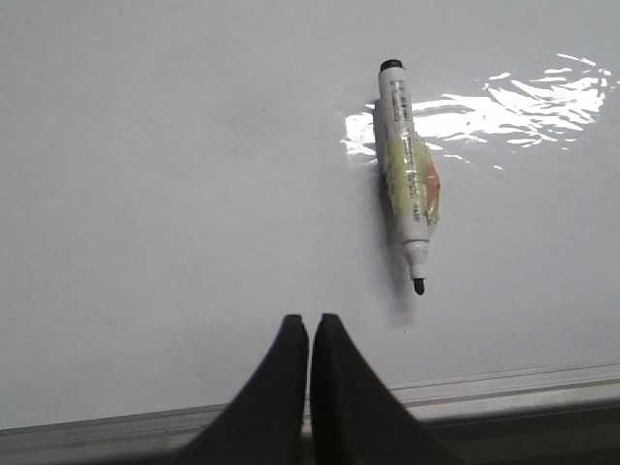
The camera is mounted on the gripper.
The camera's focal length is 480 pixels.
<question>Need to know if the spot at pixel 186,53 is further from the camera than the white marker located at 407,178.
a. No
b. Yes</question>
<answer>b.</answer>
